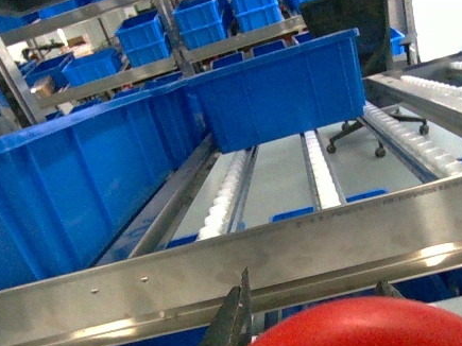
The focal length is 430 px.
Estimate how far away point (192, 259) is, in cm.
42.1
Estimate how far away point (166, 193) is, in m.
0.646
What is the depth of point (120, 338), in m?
0.454
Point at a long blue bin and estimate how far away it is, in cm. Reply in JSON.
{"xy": [86, 167], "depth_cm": 51.8}
